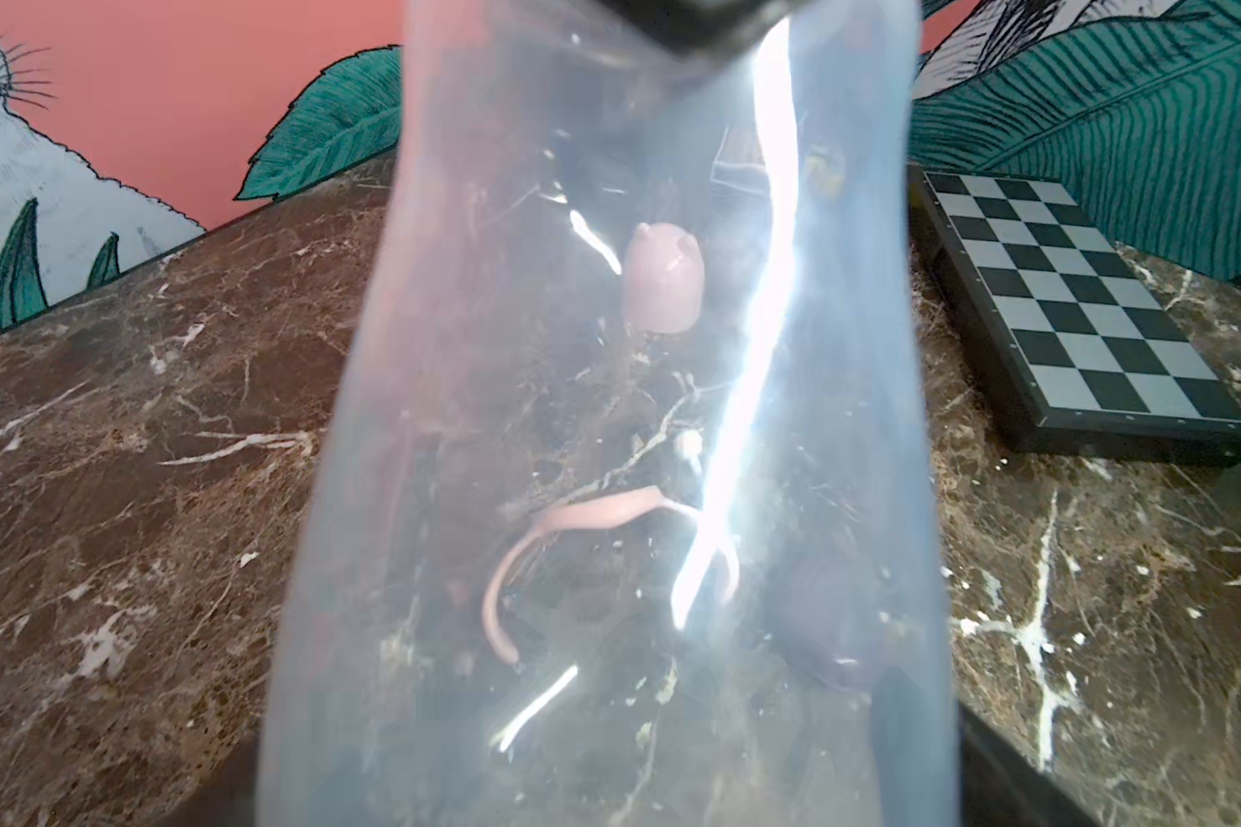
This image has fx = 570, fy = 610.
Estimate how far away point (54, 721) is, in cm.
24.3
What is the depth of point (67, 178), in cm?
39.5
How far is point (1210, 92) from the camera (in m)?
0.49
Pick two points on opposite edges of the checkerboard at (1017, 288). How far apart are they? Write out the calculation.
True span ≈ 28.0 cm
Edges: (926, 171), (1151, 458)
Apparent span = sqrt((1151 - 926)^2 + (458 - 171)^2) = 365 px
